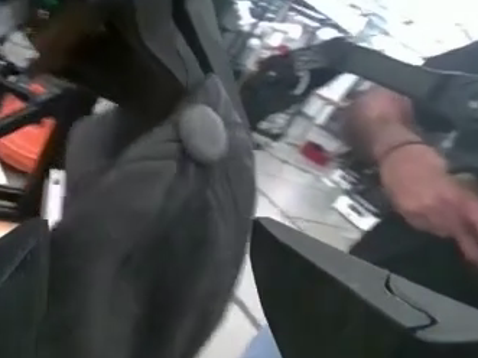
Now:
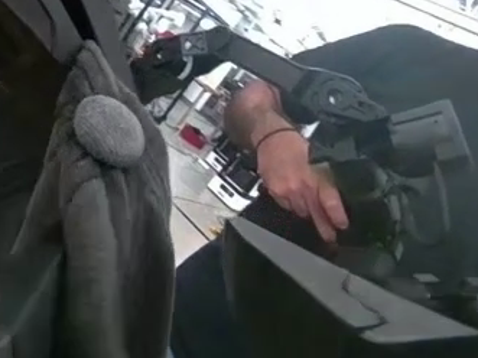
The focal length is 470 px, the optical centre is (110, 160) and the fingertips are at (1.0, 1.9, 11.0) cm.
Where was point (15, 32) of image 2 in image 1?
[156, 75]
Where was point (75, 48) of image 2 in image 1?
[199, 80]
